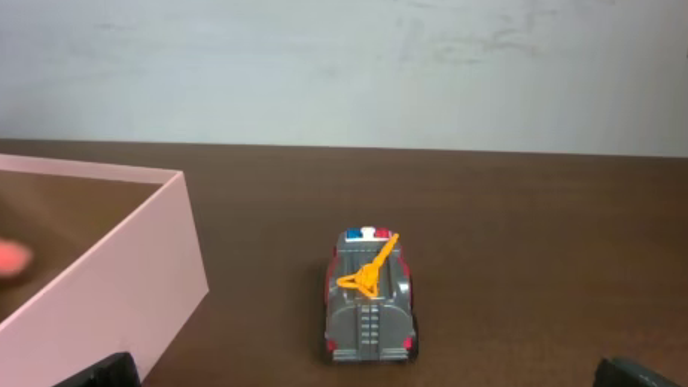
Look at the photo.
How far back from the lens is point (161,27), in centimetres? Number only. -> 58.2
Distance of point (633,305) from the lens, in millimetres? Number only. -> 350
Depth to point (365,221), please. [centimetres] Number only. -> 46.9
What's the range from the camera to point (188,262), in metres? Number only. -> 0.348
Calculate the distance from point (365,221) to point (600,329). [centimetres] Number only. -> 22.4
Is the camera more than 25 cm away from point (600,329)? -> yes
